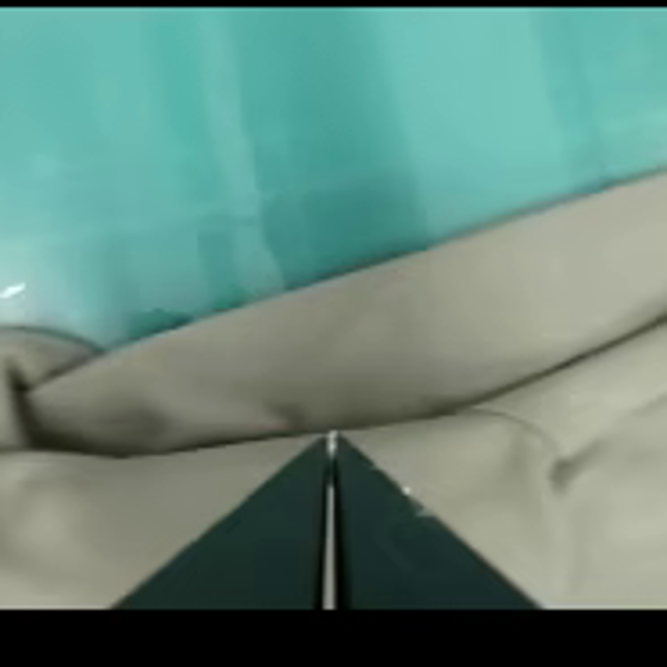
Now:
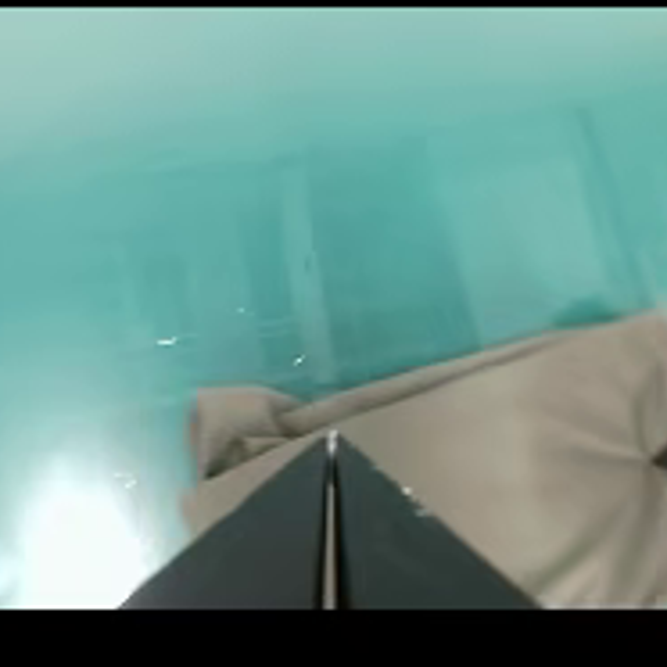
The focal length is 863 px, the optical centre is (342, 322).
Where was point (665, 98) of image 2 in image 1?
out of view
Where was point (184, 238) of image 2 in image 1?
out of view
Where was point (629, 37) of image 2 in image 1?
out of view
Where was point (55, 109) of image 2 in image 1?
out of view
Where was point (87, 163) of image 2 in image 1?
out of view
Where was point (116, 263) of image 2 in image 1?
out of view
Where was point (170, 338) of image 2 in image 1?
out of view
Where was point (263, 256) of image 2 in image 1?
out of view
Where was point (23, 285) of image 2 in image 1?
out of view
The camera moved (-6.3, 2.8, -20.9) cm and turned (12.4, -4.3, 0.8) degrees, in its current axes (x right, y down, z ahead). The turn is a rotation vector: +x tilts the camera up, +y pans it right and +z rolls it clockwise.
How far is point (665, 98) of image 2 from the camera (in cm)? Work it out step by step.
In image 1: out of view, so can't triangulate
Estimated depth ~ 58.9 cm
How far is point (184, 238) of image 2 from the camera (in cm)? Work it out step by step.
In image 1: out of view, so can't triangulate
Estimated depth ~ 52.5 cm
